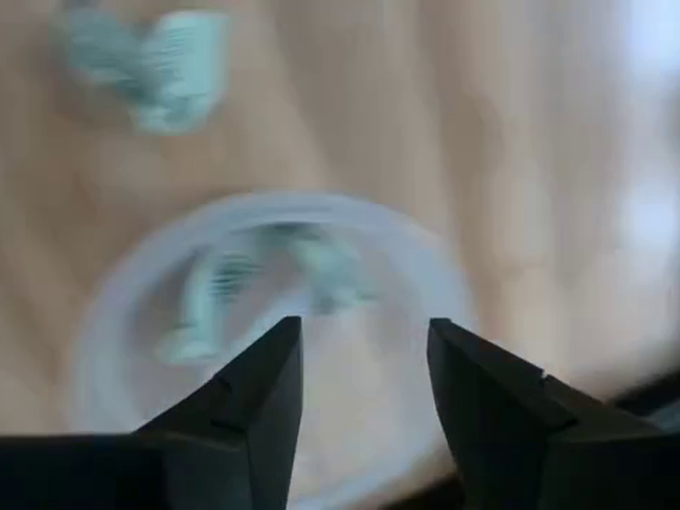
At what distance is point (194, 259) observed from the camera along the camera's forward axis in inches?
6.07

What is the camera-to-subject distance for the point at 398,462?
0.729 ft

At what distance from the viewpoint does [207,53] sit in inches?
5.19

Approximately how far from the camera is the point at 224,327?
6.56 inches

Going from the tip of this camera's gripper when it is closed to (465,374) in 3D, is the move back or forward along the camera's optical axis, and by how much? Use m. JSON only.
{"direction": "back", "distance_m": 0.027}

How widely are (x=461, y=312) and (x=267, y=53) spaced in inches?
5.05

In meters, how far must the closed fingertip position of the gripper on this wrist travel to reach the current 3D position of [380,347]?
0.09

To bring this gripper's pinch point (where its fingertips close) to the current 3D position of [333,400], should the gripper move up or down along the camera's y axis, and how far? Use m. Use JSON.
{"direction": "down", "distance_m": 0.043}

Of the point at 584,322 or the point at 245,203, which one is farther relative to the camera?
the point at 584,322

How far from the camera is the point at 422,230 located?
177 mm

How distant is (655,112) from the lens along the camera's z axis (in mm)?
189

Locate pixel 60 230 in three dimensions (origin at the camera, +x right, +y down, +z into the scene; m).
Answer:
(-0.086, -0.008, 0.138)

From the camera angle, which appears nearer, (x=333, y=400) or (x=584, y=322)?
(x=333, y=400)

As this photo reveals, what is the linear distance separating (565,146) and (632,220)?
5.7 cm

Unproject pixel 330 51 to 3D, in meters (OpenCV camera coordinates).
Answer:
(-0.003, -0.063, 0.142)

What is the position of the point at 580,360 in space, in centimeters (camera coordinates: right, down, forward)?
(12.1, 5.3, 23.4)

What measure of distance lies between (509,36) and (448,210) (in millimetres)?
63

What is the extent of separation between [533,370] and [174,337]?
0.12 meters

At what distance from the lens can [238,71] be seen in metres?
0.14

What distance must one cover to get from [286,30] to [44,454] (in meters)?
0.13

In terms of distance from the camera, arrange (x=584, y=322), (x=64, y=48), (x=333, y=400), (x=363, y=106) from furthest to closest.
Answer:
(x=584, y=322) > (x=333, y=400) > (x=363, y=106) > (x=64, y=48)

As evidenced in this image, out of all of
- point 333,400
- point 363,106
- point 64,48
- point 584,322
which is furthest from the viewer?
point 584,322

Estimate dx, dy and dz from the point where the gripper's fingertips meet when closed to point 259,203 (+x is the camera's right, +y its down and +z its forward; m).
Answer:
(-0.035, -0.036, 0.044)

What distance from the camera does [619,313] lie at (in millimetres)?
230

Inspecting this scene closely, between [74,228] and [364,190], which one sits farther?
[364,190]

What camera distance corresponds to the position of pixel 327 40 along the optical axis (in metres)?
0.14

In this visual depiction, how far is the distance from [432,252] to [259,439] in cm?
13.1
